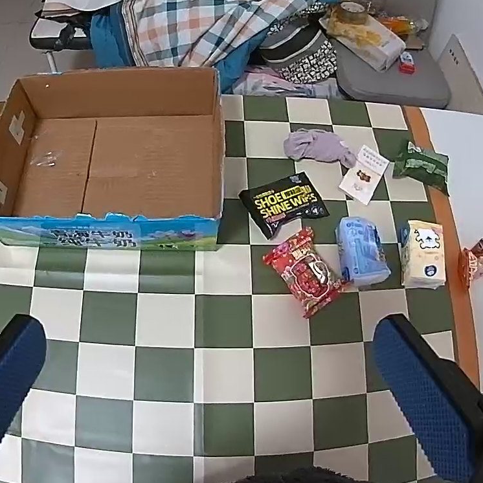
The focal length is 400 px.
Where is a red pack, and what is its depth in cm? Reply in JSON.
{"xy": [311, 281], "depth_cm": 51.3}
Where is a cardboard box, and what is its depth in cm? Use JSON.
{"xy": [96, 158], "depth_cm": 61.3}
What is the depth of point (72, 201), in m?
0.579
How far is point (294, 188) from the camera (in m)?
0.590
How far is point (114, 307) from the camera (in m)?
0.518
